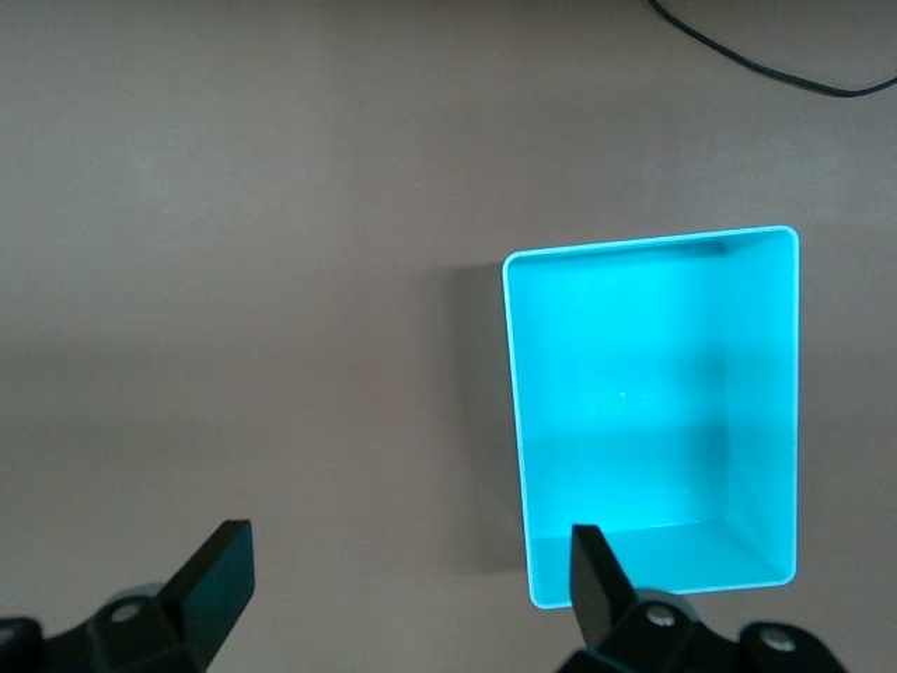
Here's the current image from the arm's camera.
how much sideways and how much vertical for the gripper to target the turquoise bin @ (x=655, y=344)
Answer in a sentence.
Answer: The in-plane displacement between the gripper axis and the turquoise bin @ (x=655, y=344) amounts to 8.5 inches right and 0.4 inches up.
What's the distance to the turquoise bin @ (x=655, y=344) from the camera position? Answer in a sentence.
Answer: From the lens, the turquoise bin @ (x=655, y=344) is about 21.2 inches away.
